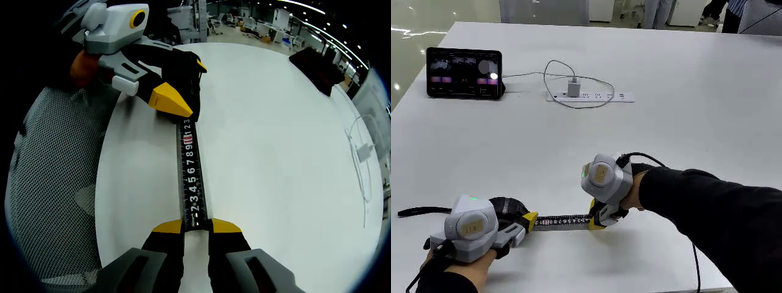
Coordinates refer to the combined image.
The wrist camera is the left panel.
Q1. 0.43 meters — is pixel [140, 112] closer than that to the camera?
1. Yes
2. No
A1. 1. Yes

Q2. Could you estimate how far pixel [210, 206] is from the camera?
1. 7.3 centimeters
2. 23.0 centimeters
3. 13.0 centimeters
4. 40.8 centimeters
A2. 3. 13.0 centimeters

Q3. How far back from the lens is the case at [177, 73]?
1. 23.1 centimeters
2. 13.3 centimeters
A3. 2. 13.3 centimeters

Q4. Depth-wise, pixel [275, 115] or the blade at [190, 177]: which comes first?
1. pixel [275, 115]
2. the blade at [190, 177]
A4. 2. the blade at [190, 177]

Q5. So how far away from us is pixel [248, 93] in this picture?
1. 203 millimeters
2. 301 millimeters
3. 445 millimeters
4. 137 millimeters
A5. 1. 203 millimeters

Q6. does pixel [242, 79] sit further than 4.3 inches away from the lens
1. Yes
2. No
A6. 1. Yes

